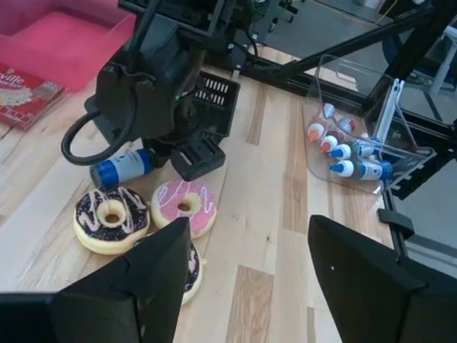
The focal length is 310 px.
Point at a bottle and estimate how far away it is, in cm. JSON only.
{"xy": [125, 164], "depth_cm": 39.4}
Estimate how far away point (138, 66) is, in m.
0.22
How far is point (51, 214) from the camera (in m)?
0.35
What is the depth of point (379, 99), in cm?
66.0
